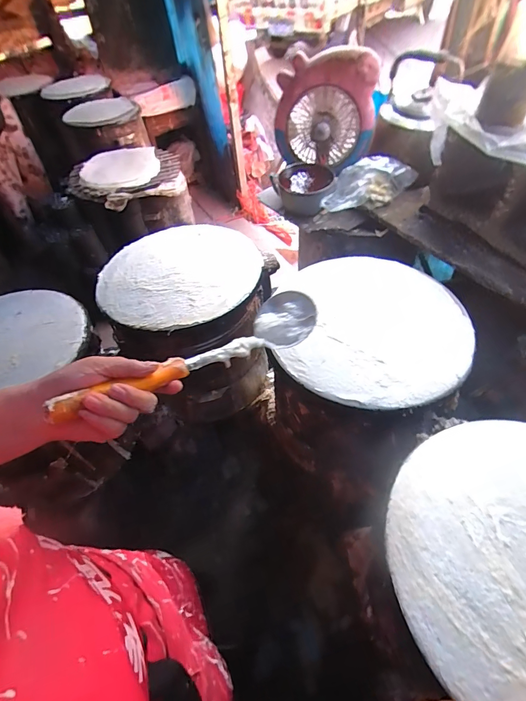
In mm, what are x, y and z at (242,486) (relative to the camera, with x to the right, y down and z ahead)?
(-75, 498, 1314)

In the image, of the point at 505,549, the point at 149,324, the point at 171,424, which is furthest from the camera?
the point at 171,424

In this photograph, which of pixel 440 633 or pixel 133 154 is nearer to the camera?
pixel 440 633

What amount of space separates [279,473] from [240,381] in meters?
0.495

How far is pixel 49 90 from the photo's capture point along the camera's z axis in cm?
188.8

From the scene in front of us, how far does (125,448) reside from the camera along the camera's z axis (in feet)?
3.119

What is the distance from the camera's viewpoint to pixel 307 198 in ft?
2.930

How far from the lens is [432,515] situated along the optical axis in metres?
0.469

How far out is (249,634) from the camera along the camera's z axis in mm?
1085

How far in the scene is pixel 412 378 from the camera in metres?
0.601

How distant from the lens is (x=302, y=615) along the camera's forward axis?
43.89 inches

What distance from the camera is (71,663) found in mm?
225

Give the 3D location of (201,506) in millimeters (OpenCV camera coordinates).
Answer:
(-220, 562, 1295)

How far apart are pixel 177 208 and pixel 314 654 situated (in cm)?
186.9

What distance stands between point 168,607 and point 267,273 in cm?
93.2

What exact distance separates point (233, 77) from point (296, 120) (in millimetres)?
1548

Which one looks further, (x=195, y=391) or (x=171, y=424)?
(x=171, y=424)

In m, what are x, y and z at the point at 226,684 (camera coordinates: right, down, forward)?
(-0.064, 0.583, 0.628)

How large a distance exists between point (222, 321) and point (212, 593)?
94.5 centimetres

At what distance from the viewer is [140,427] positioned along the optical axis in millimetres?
1029

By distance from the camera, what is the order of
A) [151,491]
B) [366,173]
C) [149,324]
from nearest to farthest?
[149,324] < [366,173] < [151,491]

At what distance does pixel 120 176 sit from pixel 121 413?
1643 mm
